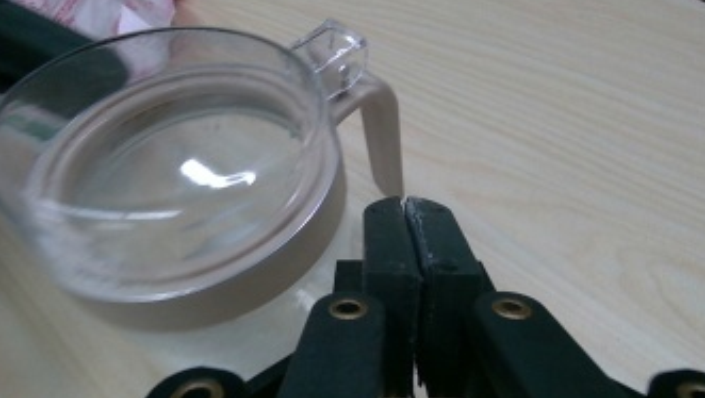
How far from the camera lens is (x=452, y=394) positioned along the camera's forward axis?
0.078m

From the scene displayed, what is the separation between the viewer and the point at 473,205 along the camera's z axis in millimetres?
216

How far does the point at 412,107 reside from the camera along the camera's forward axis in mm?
264

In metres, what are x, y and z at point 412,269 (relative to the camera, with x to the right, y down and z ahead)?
(0.010, 0.012, 0.079)

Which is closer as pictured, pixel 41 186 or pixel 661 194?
pixel 41 186

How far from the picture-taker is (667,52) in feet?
0.921

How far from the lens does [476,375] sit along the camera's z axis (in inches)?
2.87

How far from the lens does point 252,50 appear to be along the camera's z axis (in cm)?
12.9

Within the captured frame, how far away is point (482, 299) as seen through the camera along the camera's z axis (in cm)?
7.3

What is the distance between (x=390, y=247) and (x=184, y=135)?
0.073 metres

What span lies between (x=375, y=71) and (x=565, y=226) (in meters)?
0.148

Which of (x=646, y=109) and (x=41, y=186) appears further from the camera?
(x=646, y=109)

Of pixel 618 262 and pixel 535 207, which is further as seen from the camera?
pixel 535 207

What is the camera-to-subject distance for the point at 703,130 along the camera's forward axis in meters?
0.236

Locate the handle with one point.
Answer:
(382, 130)

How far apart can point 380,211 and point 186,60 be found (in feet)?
0.255

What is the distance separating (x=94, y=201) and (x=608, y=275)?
188 millimetres

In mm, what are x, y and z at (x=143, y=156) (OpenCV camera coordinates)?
(-57, -12, 129)
